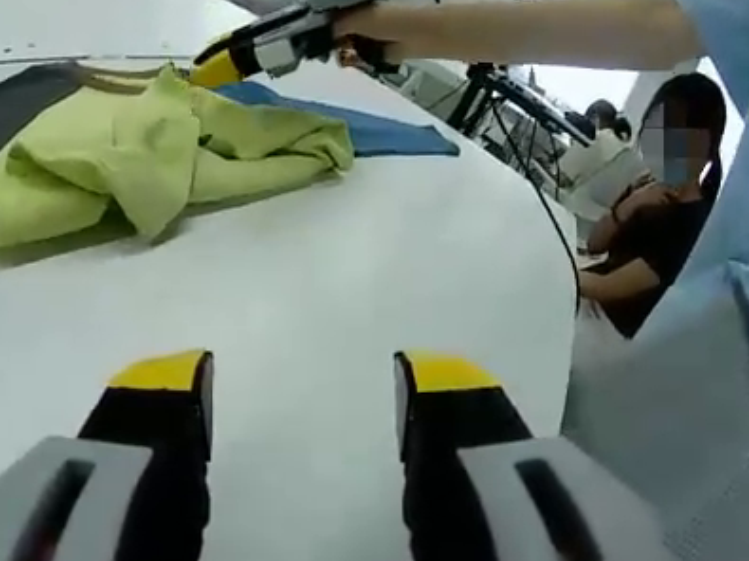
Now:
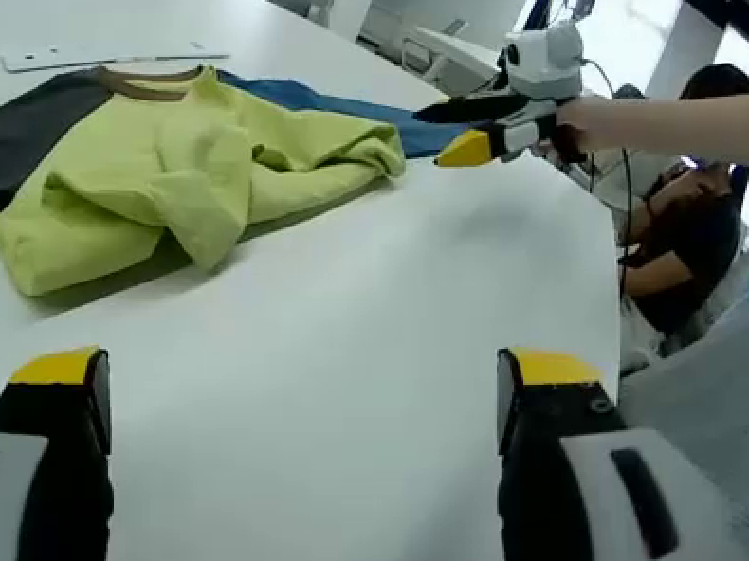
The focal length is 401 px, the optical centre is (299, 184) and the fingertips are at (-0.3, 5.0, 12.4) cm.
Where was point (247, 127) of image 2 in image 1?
[199, 118]
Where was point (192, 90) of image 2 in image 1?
[153, 84]
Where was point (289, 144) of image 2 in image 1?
[238, 135]
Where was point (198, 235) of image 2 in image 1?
[141, 206]
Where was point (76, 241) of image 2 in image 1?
[33, 205]
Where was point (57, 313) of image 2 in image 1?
[11, 267]
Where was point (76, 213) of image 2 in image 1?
[35, 180]
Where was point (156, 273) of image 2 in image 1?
[104, 239]
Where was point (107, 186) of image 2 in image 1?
[61, 156]
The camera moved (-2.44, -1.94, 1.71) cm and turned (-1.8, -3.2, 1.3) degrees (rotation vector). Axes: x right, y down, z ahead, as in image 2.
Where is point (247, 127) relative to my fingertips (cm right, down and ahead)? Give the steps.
In image 1: (199, 118)
Lens distortion: too large to triangulate
Depth by eye ≈ 32.6 cm
Right of the camera = (x − centre x) × depth / focal length = (247 − 299) × 32.6 / 401 = -4.2 cm
Down from the camera = (y − centre y) × depth / focal length = (127 − 184) × 32.6 / 401 = -4.6 cm
Offset = (right, down, depth) − fingertips = (-4.2, -4.6, 32.6) − (-0.3, 5.0, 12.4) = (-3.9, -9.6, 20.2) cm
Between the fingers? no
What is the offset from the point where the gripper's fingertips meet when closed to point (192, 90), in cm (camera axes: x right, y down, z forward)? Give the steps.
In image 1: (153, 84)
Lens distortion: too large to triangulate
Depth by eye ≈ 33.8 cm
Right of the camera ≈ -9.4 cm
Down from the camera ≈ -8.4 cm
Offset = (right, down, depth) − fingertips = (-9.4, -8.4, 33.8) − (-0.3, 5.0, 12.4) = (-9.1, -13.4, 21.4) cm
Between the fingers? no
